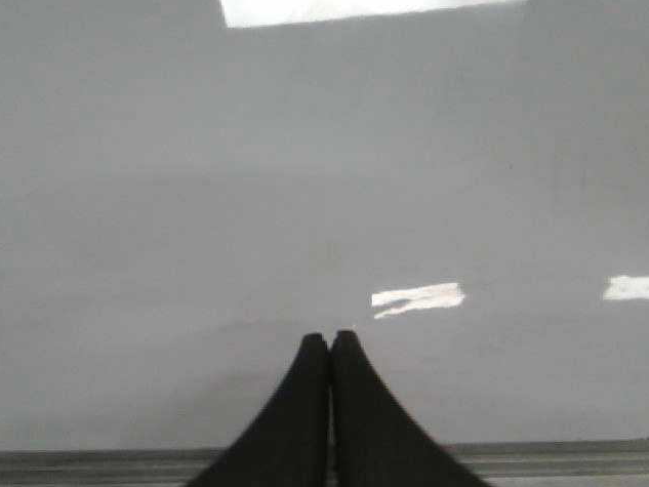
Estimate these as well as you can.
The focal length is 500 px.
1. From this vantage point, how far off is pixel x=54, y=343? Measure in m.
0.170 meters
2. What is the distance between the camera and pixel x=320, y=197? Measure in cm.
17.1 centimeters
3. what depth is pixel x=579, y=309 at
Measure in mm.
170 millimeters
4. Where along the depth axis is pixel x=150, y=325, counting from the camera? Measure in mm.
170 millimeters
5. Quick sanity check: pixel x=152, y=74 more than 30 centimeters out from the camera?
nope
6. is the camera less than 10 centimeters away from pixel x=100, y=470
nope
